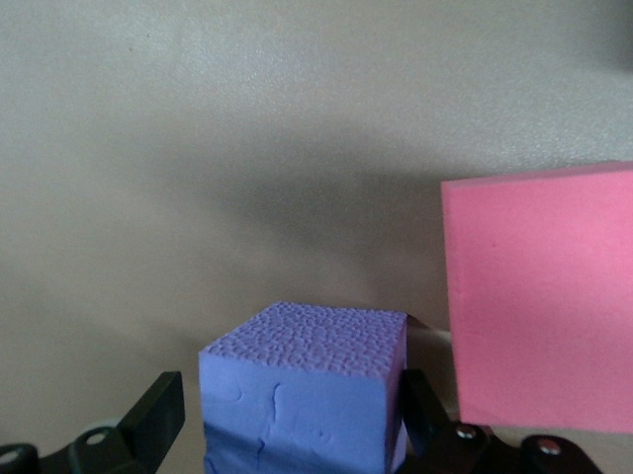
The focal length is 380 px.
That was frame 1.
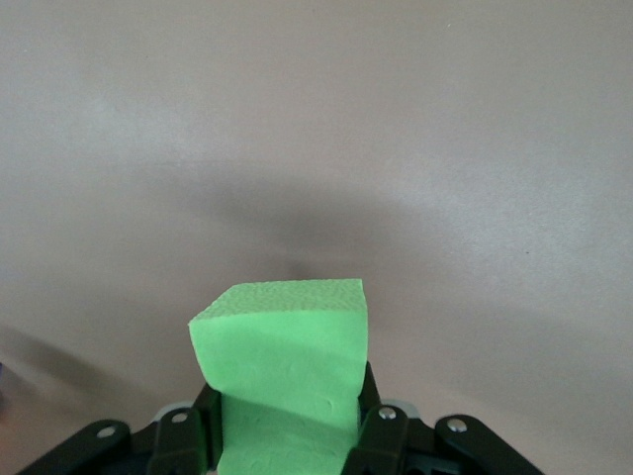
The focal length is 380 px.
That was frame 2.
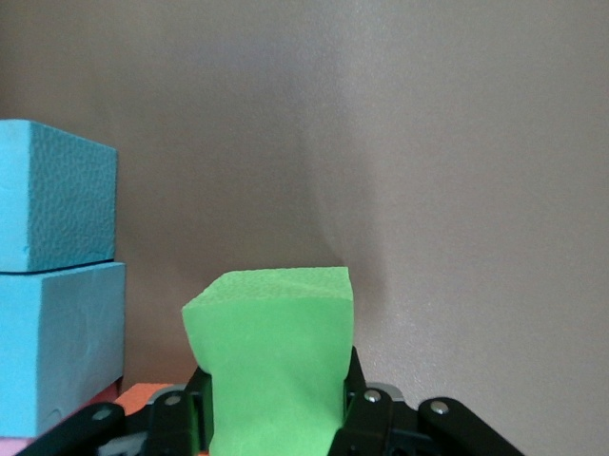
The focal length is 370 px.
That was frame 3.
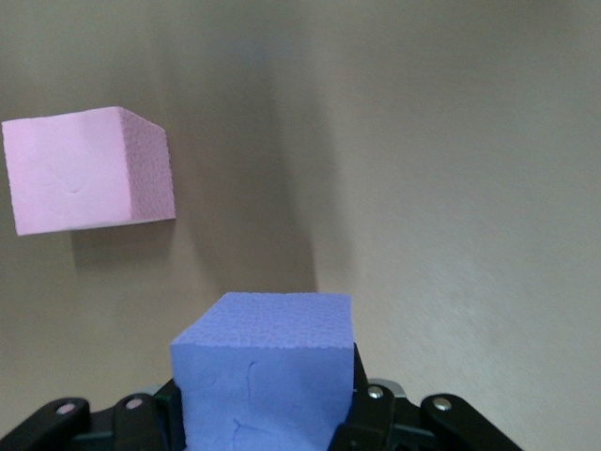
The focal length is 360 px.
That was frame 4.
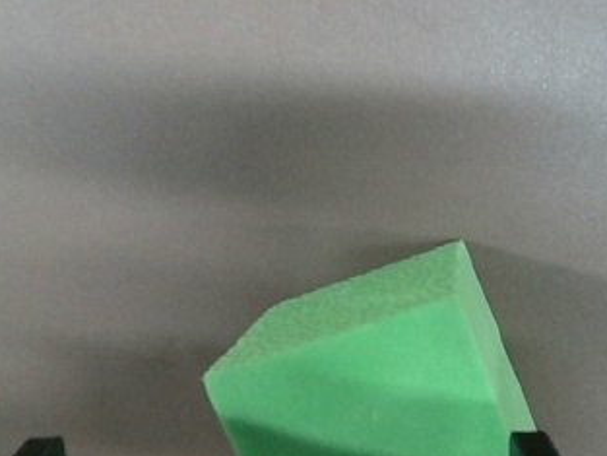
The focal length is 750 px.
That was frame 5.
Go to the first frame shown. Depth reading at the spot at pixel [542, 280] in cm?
About 8.8 cm from the camera.

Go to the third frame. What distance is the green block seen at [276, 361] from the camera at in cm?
12.8 cm or so.

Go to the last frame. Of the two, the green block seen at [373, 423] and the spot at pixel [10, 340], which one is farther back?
the spot at pixel [10, 340]

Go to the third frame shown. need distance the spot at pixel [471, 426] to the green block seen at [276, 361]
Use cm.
About 6.3 cm.

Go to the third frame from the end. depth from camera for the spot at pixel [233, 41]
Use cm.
The spot at pixel [233, 41] sits about 19.5 cm away.

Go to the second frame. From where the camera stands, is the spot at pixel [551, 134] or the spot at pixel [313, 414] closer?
The spot at pixel [313, 414] is closer.

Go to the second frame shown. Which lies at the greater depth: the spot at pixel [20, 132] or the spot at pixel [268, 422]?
The spot at pixel [20, 132] lies farther out.

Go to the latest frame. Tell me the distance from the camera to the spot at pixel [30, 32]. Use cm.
It's roughly 22.9 cm from the lens.

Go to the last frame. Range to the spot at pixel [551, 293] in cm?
Close to 20.6 cm.

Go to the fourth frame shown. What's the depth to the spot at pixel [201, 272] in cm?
Depth: 24.4 cm.

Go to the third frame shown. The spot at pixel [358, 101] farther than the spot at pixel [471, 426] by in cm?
Looks like 9.3 cm.

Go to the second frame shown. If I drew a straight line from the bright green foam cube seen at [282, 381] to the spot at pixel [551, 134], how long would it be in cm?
The distance is about 25.9 cm.

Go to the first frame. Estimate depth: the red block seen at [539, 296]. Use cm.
Approximately 8.8 cm.

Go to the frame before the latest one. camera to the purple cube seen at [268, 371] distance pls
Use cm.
10.7 cm or so.

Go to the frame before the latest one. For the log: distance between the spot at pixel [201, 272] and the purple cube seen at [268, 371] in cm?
approx 14.9 cm

